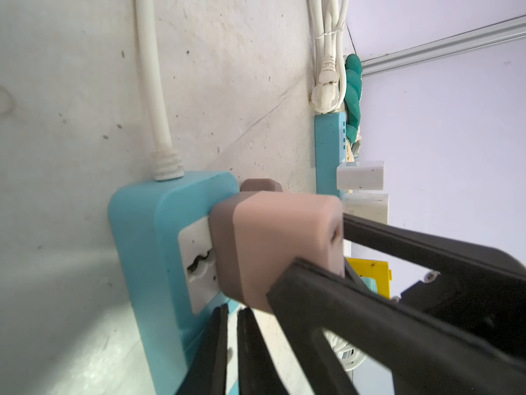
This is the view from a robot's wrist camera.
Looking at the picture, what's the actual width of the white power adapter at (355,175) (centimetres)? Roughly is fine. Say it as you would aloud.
three centimetres
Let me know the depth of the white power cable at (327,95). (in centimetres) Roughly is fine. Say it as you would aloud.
twenty-six centimetres
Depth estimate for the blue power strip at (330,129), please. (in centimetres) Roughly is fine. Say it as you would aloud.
thirty centimetres
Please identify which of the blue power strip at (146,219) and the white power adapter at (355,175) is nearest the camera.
the blue power strip
